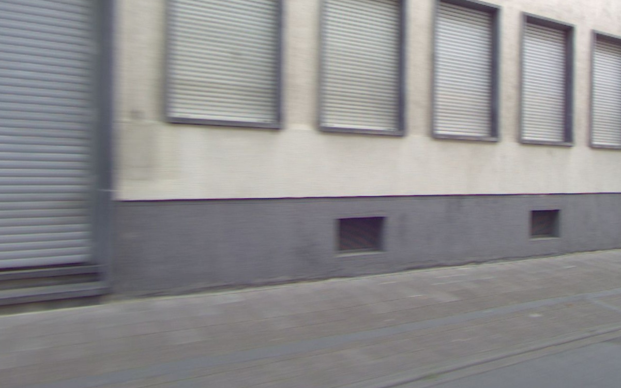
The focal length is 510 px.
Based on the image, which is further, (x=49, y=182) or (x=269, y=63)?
(x=269, y=63)

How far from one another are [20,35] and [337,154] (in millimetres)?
3569

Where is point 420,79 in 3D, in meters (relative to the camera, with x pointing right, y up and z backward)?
(1.55, 1.55, -7.01)

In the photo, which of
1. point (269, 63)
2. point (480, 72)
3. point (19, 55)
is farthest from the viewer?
point (480, 72)

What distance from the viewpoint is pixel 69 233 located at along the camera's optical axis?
5598 millimetres

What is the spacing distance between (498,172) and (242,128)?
4.18 metres

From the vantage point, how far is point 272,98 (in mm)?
6220

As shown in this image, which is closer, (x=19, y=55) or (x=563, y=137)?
(x=19, y=55)

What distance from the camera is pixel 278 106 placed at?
6.06 meters

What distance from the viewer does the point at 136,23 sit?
542cm

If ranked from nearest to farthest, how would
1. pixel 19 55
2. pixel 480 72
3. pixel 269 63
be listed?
pixel 19 55 → pixel 269 63 → pixel 480 72

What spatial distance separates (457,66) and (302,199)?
127 inches

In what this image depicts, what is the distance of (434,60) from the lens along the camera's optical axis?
728cm

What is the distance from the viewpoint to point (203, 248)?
5.79 meters

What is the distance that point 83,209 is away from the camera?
567 cm

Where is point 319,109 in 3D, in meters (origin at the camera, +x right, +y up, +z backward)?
(0.13, 1.04, -6.53)

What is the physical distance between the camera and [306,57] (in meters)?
6.26

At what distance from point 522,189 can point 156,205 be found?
568 centimetres

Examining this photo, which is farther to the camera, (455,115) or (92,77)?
(455,115)

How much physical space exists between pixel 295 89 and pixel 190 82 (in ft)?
4.05

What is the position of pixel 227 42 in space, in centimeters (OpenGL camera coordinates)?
(-95, 170, -599)

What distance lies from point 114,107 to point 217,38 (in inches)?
54.8

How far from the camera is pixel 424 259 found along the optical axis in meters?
7.14
